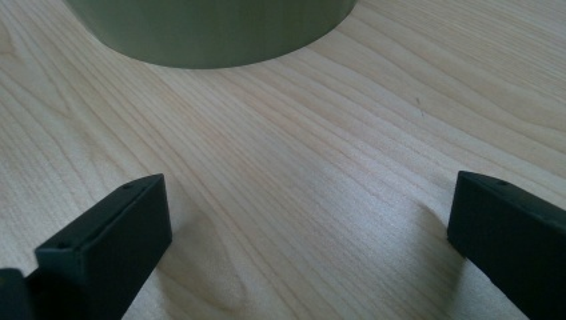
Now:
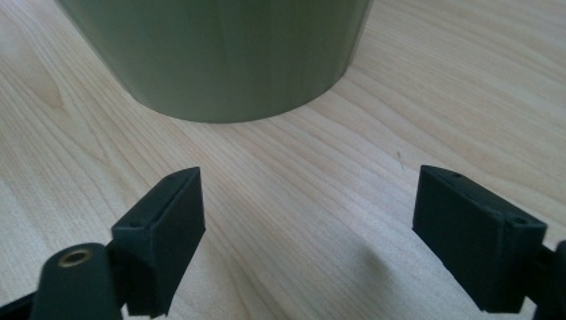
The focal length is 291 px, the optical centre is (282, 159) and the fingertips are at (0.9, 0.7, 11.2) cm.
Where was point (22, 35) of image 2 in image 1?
out of view
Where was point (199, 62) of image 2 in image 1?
out of view
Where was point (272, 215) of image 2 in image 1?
[270, 172]
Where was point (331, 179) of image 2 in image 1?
[340, 130]
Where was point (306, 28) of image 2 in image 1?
out of view
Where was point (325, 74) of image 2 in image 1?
[328, 11]
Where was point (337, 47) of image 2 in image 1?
out of view
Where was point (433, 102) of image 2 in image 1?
[455, 41]
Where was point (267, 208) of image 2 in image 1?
[263, 164]
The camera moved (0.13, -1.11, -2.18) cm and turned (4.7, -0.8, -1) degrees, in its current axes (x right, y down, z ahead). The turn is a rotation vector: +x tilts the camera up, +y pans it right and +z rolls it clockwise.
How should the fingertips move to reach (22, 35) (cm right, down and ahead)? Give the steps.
Same point in image 1: out of view, so can't triangulate
Estimated depth ≈ 19.9 cm
Right of the camera ≈ -17.9 cm
Down from the camera ≈ -8.6 cm
Offset = (right, down, depth) - fingertips = (-17.9, -8.6, 19.9) - (0.9, 0.7, 11.2) = (-18.8, -9.3, 8.7) cm
Between the fingers? no
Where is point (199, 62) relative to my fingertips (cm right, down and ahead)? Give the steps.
Same point in image 1: out of view, so can't triangulate
Estimated depth ≈ 11.9 cm
Right of the camera = (x - centre x) × depth / focal length = (199 - 282) × 11.9 / 291 = -3.4 cm
Down from the camera = (y - centre y) × depth / focal length = (62 - 159) × 11.9 / 291 = -4.0 cm
Offset = (right, down, depth) - fingertips = (-3.4, -4.0, 11.9) - (0.9, 0.7, 11.2) = (-4.3, -4.7, 0.7) cm
Between the fingers? no
